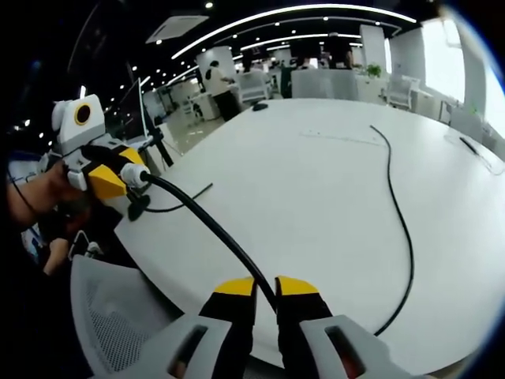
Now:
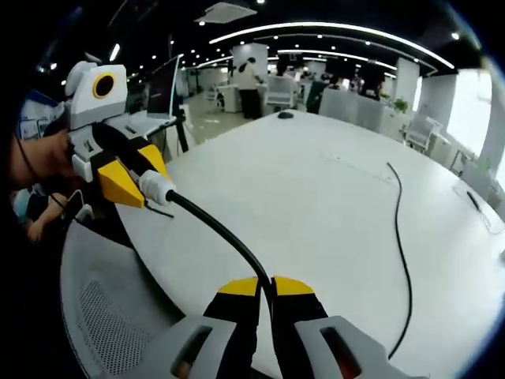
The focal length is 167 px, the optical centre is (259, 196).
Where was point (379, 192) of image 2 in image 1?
[368, 154]
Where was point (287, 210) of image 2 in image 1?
[276, 194]
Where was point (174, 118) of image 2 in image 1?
[151, 137]
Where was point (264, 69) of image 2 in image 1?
[232, 69]
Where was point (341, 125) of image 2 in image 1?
[317, 102]
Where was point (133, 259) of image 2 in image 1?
[140, 277]
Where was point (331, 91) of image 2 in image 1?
[299, 72]
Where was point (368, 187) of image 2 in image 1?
[355, 153]
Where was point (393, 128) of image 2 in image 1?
[372, 94]
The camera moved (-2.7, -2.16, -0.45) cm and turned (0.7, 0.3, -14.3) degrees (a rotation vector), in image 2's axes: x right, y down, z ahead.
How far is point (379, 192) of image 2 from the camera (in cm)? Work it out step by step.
Same point in image 1: (368, 154)
Lens distortion: too large to triangulate
Estimated depth ≈ 39.4 cm
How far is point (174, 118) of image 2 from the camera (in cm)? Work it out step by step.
Same point in image 1: (151, 137)
Lens distortion: too large to triangulate
Estimated depth ≈ 49.9 cm
